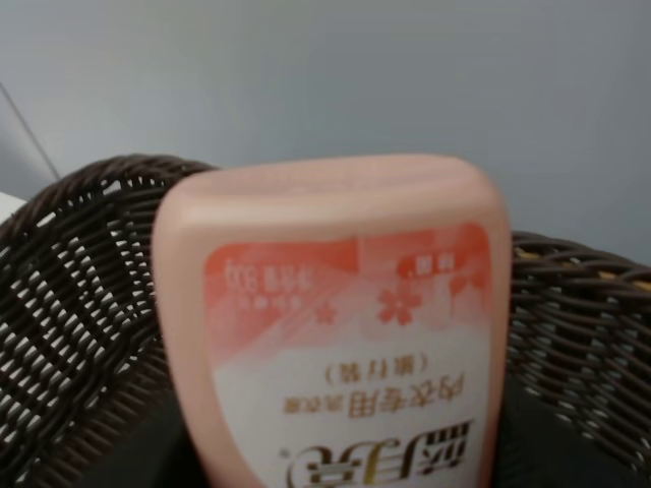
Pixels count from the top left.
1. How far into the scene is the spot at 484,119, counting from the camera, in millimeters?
about 385 mm
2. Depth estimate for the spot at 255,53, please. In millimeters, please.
about 412 mm
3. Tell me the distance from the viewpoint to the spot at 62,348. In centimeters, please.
about 32.1 cm
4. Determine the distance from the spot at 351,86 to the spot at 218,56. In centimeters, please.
about 9.7 cm
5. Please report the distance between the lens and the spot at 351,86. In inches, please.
about 15.9 in
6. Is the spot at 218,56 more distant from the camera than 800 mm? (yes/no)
no
